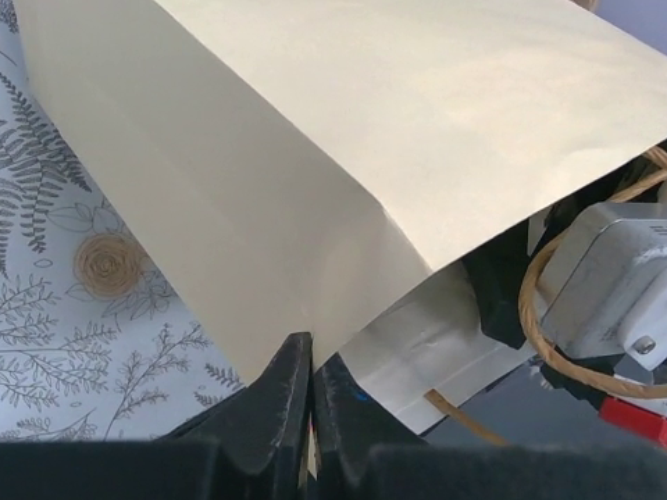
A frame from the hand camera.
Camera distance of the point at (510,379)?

57.0 centimeters

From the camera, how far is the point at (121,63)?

17.8 centimeters

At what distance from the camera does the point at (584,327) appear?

15.6 centimeters

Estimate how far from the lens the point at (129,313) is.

33.1 centimeters

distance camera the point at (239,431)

7.9 centimeters

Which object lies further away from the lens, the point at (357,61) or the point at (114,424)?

the point at (114,424)

